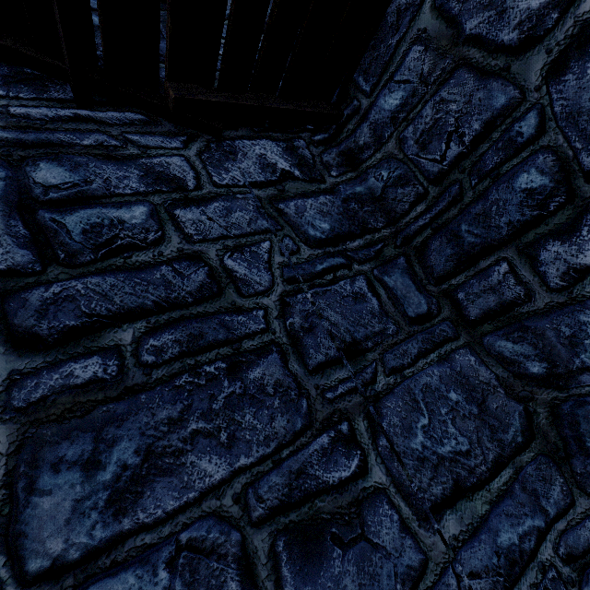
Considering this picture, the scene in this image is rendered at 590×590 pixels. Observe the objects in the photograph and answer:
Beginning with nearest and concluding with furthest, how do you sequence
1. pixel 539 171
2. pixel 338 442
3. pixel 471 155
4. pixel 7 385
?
pixel 7 385
pixel 338 442
pixel 539 171
pixel 471 155

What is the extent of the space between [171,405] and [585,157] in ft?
8.39

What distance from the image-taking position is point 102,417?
4.13ft

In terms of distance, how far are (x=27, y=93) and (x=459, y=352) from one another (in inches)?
136

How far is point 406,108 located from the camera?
2.38 metres

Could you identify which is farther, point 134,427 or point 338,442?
point 338,442

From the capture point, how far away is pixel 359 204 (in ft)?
8.72

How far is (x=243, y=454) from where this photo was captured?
1399mm

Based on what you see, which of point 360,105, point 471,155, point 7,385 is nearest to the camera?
point 7,385

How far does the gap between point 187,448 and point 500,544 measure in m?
1.85

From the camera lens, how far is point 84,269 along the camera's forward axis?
151 cm

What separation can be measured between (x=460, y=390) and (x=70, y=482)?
2.29m

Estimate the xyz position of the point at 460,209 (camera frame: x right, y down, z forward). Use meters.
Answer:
(1.26, -0.65, 2.24)

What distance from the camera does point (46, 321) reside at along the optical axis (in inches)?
52.9

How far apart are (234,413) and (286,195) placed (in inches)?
66.8

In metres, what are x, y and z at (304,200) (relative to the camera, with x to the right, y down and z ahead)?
(0.08, -0.79, 2.46)

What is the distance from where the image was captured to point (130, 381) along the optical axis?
4.46 ft

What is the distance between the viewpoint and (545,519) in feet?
6.20

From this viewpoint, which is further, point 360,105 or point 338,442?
point 360,105

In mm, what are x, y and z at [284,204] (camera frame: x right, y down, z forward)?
(-84, -722, 2346)

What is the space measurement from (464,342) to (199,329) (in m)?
1.95

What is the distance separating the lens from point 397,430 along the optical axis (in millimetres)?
1781

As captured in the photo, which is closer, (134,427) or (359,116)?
(134,427)
